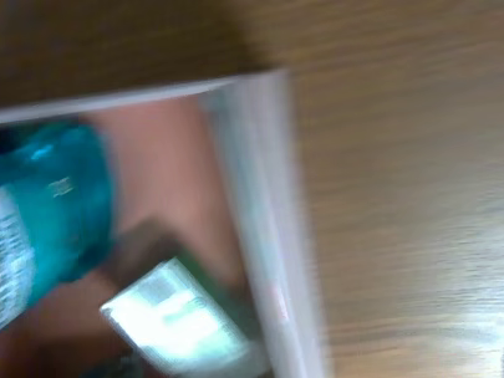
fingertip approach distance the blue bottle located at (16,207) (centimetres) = 7
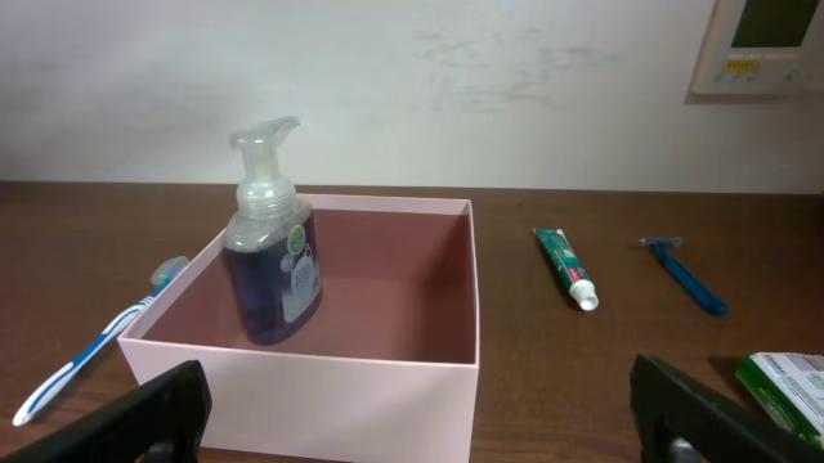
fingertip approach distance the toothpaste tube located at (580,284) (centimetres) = 25
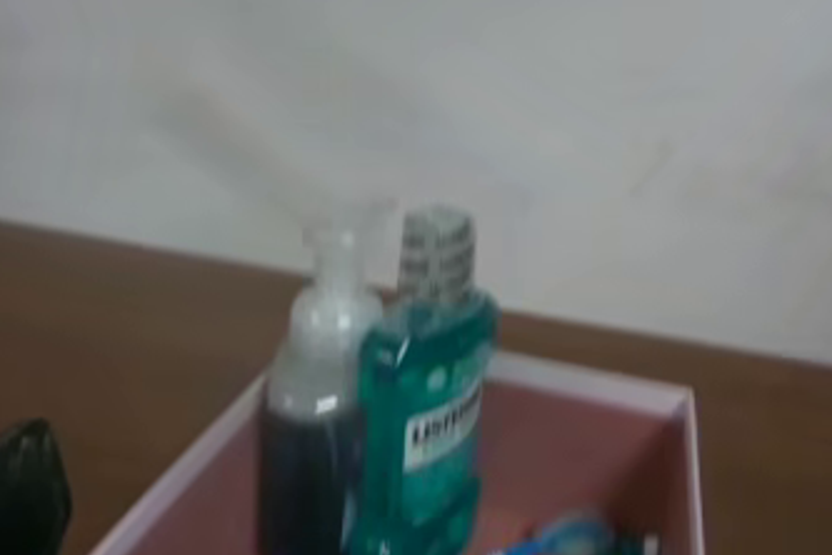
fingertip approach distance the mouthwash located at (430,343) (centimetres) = 20
